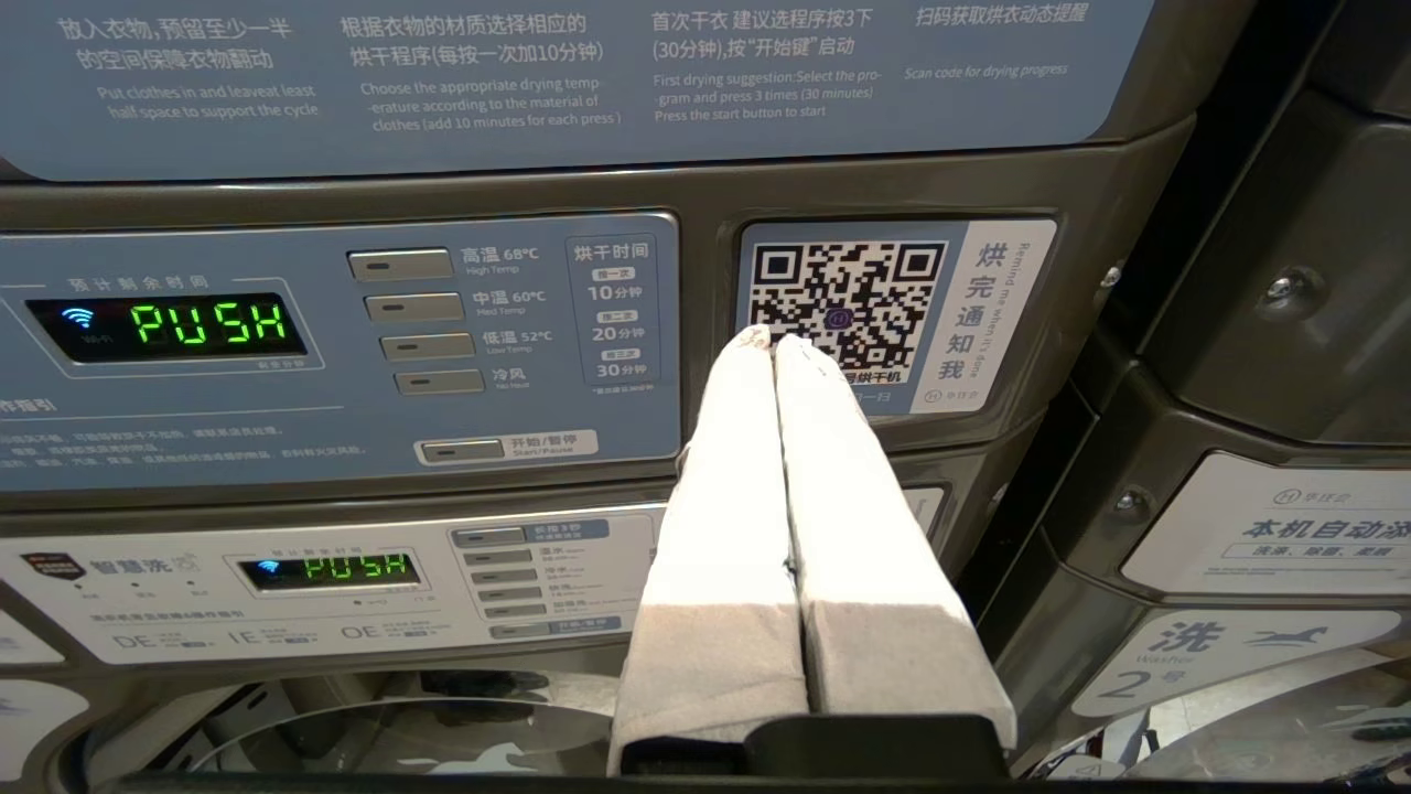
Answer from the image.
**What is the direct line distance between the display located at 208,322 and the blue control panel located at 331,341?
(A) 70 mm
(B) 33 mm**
B

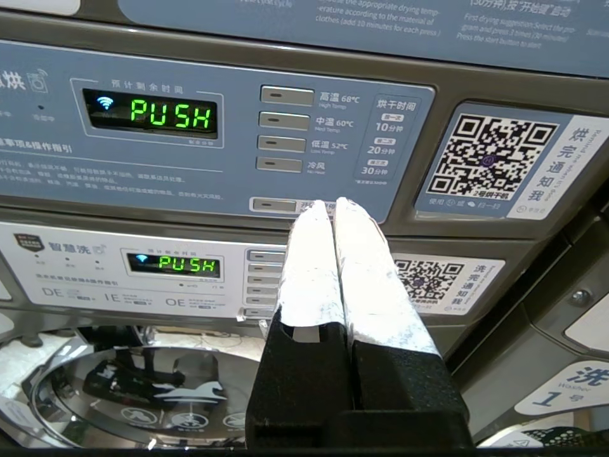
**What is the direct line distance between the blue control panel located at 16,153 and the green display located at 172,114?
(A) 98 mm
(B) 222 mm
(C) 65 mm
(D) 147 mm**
A

